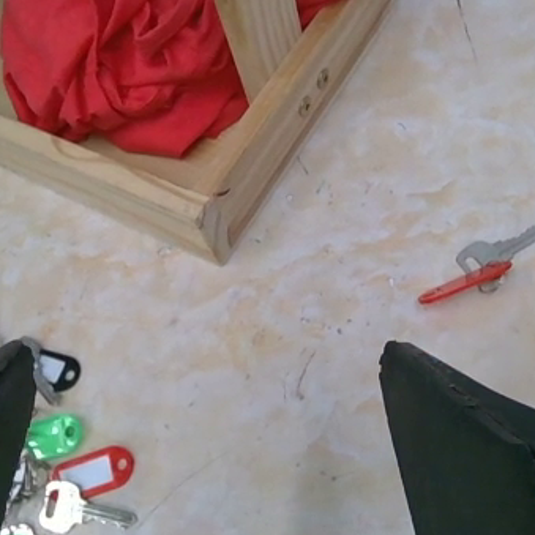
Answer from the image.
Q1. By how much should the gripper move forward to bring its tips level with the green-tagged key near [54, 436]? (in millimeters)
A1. 67 mm.

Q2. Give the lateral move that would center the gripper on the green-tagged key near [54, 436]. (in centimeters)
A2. Left by 9.1 cm.

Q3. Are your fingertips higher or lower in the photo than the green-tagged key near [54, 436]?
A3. Higher.

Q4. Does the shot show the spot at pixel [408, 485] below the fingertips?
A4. Yes.

